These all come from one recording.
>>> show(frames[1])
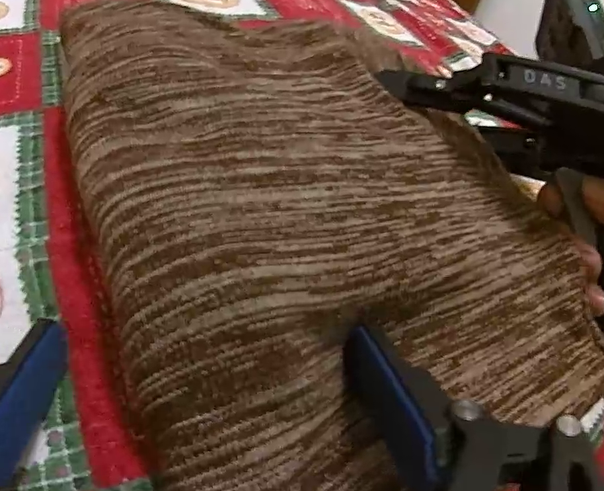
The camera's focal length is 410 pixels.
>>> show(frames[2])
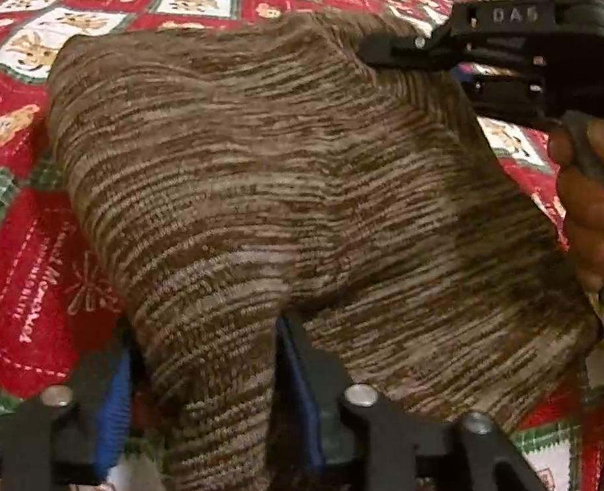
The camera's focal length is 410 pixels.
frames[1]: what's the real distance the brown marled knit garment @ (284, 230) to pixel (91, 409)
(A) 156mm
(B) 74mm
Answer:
(B)
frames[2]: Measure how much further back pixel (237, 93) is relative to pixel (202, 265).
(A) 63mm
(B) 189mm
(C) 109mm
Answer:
(A)
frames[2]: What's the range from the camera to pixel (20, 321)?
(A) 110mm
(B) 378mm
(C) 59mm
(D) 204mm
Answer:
(A)
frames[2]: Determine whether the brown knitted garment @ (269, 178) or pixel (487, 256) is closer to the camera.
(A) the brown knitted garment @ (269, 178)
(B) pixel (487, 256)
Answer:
(A)
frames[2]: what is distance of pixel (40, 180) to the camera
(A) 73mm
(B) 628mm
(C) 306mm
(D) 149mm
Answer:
(D)
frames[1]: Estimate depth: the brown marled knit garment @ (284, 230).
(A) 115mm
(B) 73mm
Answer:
(A)
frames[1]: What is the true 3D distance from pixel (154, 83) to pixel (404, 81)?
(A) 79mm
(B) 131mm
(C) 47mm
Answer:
(B)
